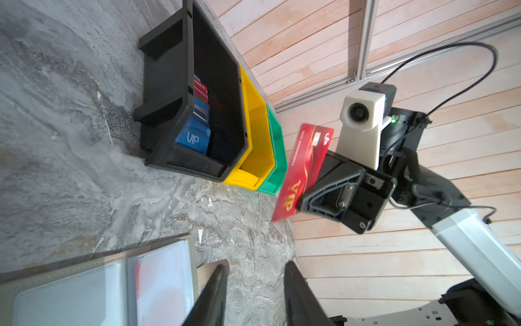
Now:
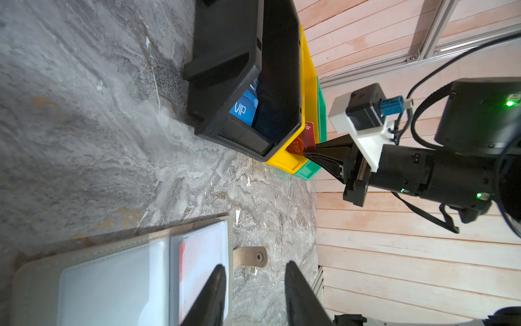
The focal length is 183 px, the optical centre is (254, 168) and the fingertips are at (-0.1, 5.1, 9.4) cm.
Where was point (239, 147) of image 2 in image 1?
[192, 171]
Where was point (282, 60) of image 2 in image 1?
[227, 95]
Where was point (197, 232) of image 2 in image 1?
[153, 251]
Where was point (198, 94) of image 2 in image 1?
[150, 131]
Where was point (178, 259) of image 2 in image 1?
[134, 278]
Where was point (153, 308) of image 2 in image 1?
[111, 324]
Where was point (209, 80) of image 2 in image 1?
[159, 119]
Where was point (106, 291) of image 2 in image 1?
[61, 310]
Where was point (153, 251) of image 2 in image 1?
[109, 273]
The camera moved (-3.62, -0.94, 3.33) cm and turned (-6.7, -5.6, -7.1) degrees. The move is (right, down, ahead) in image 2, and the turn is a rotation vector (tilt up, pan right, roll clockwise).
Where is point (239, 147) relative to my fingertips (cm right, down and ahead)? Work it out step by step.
Same point in image 1: (192, 171)
Lens distortion: small
Without the rotation = (192, 171) rotated by (6.7, 5.6, 7.1) degrees = (212, 143)
Parallax in x = 212 − 239 = -27 px
Pixels from centre = 212 − 254 = -42 px
Depth = (focal length × move right − pixels from centre × move ahead) / parallax = (183 × (-3.62) − (-42) × 3.33) / (-27) = (-662.46 − (-139.86)) / (-27) = -522.6 / (-27) = 19.4 cm
Right of the camera ≈ -1.6 cm
Down from the camera ≈ -2.0 cm
Offset = (right, down, depth) − fingertips = (-1.6, -2.0, 19.4) − (-0.1, 5.1, 9.4) = (-1.5, -7.1, 10.0) cm
Between the fingers? no
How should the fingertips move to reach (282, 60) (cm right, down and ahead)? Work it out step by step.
Same point in image 1: (227, 95)
Lens distortion: small
Without the rotation = (227, 95) rotated by (6.7, 5.6, 7.1) degrees = (255, 68)
Parallax in x = 255 − 282 = -27 px
Pixels from centre = 255 − 254 = 1 px
Depth = (focal length × move right − pixels from centre × move ahead) / parallax = (183 × (-3.62) − 1 × 3.33) / (-27) = (-662.46 − 3.33) / (-27) = -665.79 / (-27) = 24.7 cm
Right of the camera ≈ 3.7 cm
Down from the camera ≈ -13.7 cm
Offset = (right, down, depth) − fingertips = (3.7, -13.7, 24.7) − (-0.1, 5.1, 9.4) = (3.8, -18.8, 15.3) cm
Between the fingers? no
